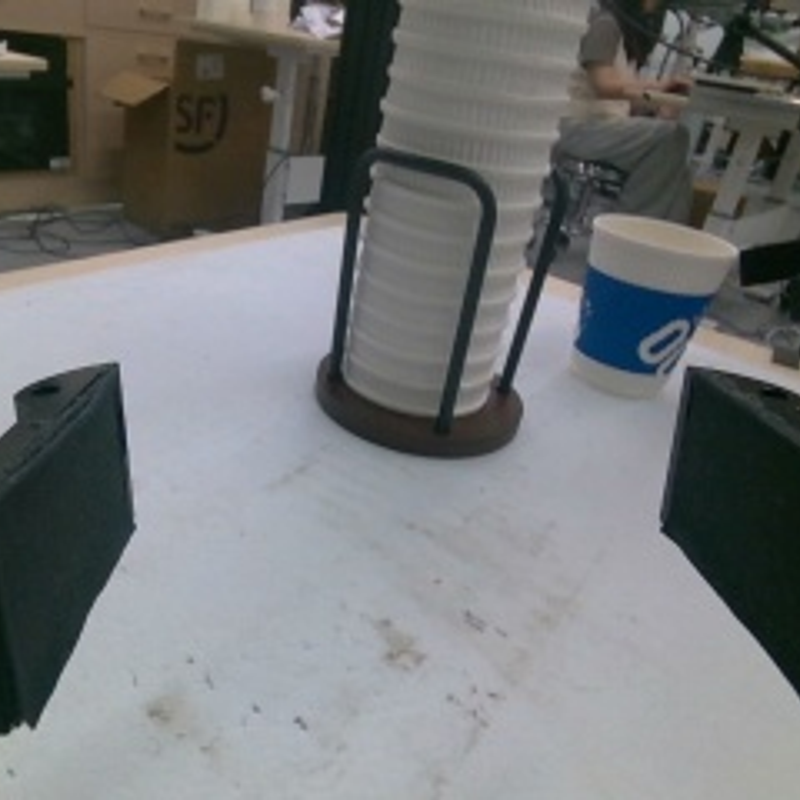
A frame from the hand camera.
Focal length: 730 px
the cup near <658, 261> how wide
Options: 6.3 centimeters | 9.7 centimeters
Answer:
6.3 centimeters
